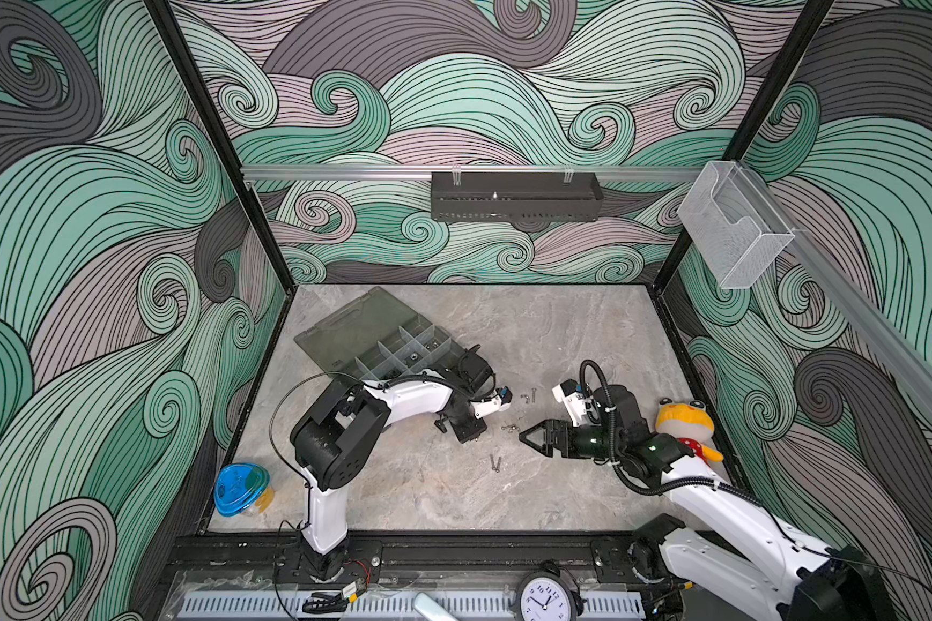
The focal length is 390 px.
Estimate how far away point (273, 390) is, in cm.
99.6
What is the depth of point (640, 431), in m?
0.640
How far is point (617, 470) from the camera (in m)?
0.620
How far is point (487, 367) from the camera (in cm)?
78.9
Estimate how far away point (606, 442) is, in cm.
67.3
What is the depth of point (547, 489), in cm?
84.2
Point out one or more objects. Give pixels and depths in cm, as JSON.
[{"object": "blue lid fruit cup", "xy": [242, 488], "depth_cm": 74.2}]
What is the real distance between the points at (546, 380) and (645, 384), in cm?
25.7
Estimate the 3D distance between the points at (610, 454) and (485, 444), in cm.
34.0
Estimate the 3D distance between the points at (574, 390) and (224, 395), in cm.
81.4
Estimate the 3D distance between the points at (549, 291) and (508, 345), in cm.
25.9
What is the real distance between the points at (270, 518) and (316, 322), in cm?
52.1
